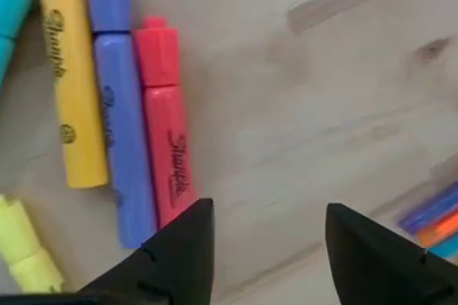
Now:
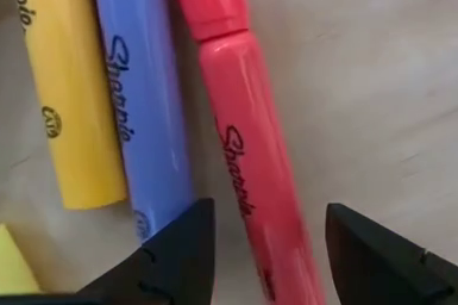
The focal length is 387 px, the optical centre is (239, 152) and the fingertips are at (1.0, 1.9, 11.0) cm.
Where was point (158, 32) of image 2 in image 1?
[132, 85]
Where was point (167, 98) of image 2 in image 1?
[136, 123]
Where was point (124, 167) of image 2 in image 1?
[109, 163]
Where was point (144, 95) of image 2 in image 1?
[123, 121]
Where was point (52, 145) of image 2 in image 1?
[65, 148]
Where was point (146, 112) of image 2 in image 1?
[124, 131]
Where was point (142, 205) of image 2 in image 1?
[120, 187]
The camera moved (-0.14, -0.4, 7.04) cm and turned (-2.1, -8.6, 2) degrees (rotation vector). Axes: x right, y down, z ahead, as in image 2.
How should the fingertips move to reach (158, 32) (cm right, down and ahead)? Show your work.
In image 1: (132, 85)
Lens distortion: small
With the camera's turn undone = (132, 85) rotated by (2.1, 8.6, -2) degrees = (190, 75)
Parallax in y = 75 − 32 = 43 px
Pixels from centre = 75 − 152 = -77 px
Depth = (focal length × move down − pixels from centre × move ahead) ÷ parallax = (387 × (-0.4) − (-77) × 7.04) ÷ 43 = (-154.8 − (-542.08)) ÷ 43 = 387.28 ÷ 43 = 9.0 cm
Right of the camera = (x − centre x) × depth ÷ focal length = (158 − 239) × 9.0 ÷ 387 = -1.9 cm
Down from the camera = (y − centre y) × depth ÷ focal length = (32 − 152) × 9.0 ÷ 387 = -2.8 cm
Offset = (right, down, depth) − fingertips = (-1.9, -2.8, 9.0) − (1.0, 1.9, 11.0) = (-2.9, -4.7, -2.0) cm
Between the fingers? no
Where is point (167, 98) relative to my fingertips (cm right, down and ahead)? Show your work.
In image 1: (136, 123)
Lens distortion: small
With the camera's turn undone = (136, 123) rotated by (2.1, 8.6, -2) degrees = (195, 112)
Parallax in x = 195 − 167 = 28 px
Pixels from centre = 195 − 239 = -44 px
Depth = (focal length × move right − pixels from centre × move ahead) ÷ parallax = (387 × (-0.14) − (-44) × 7.04) ÷ 28 = (-54.18 − (-309.76)) ÷ 28 = 255.58 ÷ 28 = 9.1 cm
Right of the camera = (x − centre x) × depth ÷ focal length = (167 − 239) × 9.1 ÷ 387 = -1.7 cm
Down from the camera = (y − centre y) × depth ÷ focal length = (98 − 152) × 9.1 ÷ 387 = -1.3 cm
Offset = (right, down, depth) − fingertips = (-1.7, -1.3, 9.1) − (1.0, 1.9, 11.0) = (-2.7, -3.2, -1.9) cm
Between the fingers? no
